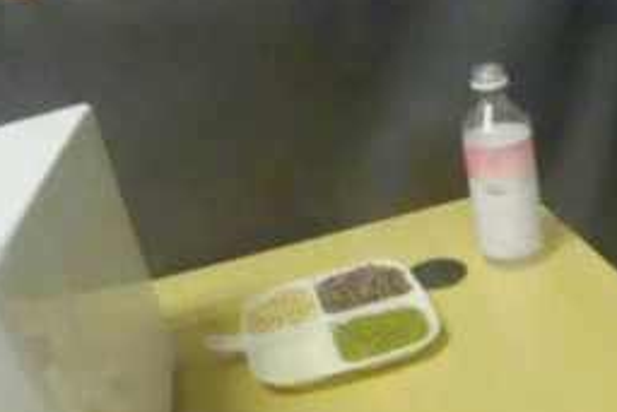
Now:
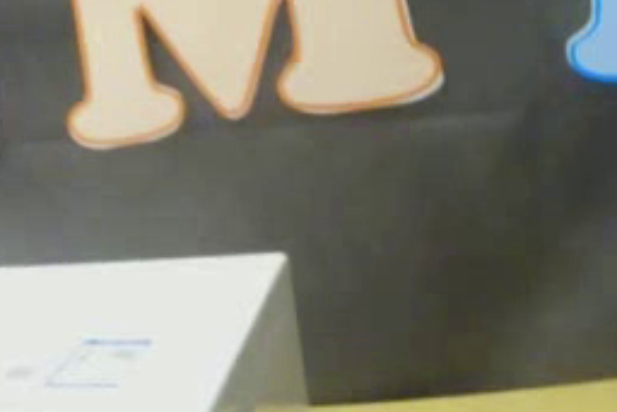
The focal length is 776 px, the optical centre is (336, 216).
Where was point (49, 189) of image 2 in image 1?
out of view
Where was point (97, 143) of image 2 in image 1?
out of view
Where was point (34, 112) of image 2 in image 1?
out of view
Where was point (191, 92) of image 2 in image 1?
out of view
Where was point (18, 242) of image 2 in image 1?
out of view
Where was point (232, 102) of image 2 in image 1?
out of view
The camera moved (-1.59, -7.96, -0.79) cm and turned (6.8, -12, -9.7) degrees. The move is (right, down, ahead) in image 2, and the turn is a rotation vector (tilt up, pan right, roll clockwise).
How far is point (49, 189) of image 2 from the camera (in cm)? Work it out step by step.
Same point in image 1: out of view, so can't triangulate
Depth by eye ≈ 77.9 cm
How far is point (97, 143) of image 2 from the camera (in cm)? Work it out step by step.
Same point in image 1: out of view, so can't triangulate
Depth by eye ≈ 75.6 cm
